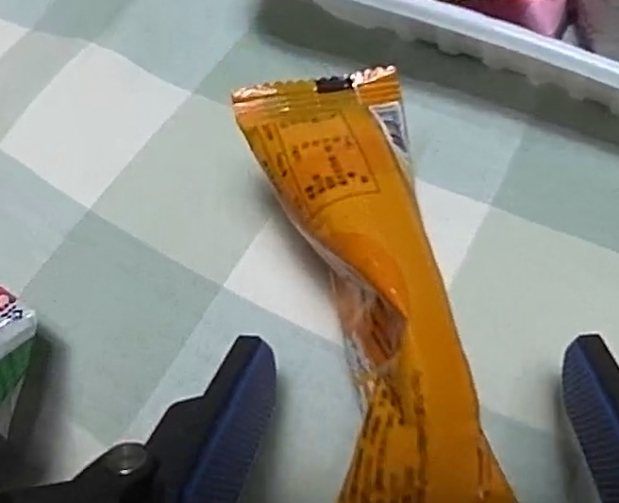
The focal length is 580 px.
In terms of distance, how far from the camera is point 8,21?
225 mm

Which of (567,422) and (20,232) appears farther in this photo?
(20,232)

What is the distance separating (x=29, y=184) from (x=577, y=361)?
0.170 meters

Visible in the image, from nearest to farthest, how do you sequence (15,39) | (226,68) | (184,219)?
(184,219) → (226,68) → (15,39)

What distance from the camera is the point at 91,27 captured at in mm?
211

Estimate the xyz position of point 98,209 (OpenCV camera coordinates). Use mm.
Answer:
(-65, -11, 170)

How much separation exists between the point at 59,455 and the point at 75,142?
0.101 metres

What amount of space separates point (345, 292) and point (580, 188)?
74 millimetres

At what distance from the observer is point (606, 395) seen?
3.59 inches

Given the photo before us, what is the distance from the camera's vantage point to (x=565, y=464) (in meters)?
0.118

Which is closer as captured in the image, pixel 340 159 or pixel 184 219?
pixel 340 159

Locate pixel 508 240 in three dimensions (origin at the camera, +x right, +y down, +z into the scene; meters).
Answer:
(0.052, -0.003, 0.147)

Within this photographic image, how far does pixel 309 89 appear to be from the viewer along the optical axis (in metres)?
0.139

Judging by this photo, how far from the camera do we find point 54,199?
0.571 feet

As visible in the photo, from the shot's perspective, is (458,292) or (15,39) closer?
(458,292)

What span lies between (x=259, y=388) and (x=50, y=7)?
20.0cm

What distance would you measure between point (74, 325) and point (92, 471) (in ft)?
0.263

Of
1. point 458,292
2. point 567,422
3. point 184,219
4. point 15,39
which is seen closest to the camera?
point 567,422

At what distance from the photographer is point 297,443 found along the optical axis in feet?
0.432

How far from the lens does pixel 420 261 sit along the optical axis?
4.49 inches

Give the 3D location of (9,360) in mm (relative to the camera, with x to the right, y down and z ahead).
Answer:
(-73, 27, 126)

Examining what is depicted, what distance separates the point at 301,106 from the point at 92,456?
103 mm

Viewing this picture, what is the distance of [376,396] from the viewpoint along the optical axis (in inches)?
4.43
